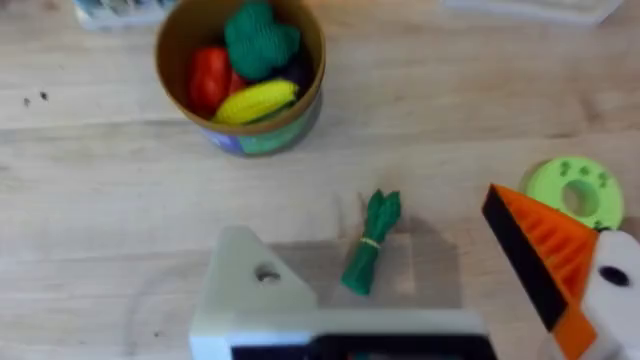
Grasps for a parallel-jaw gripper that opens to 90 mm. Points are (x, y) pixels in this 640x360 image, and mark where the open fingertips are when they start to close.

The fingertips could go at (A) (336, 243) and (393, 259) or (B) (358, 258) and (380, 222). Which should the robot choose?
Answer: A

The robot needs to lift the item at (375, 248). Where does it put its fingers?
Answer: [[350, 232], [389, 249]]

